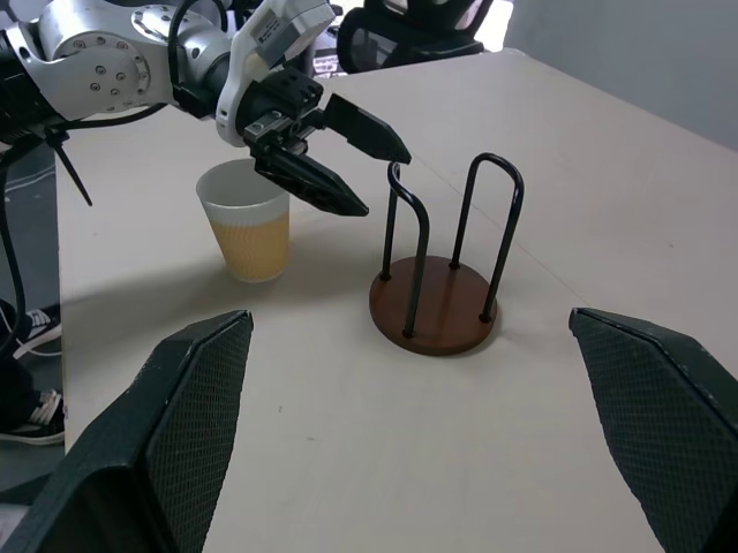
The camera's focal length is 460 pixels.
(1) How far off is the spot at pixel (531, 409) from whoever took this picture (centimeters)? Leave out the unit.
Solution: 29.2
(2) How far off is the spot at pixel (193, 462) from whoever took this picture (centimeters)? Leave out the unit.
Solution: 7.0
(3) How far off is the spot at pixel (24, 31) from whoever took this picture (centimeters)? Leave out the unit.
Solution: 26.7
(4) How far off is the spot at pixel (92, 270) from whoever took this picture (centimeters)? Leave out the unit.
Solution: 38.4
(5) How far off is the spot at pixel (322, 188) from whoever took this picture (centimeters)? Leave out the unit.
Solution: 28.5
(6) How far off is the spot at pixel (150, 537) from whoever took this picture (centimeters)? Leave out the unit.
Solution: 6.2
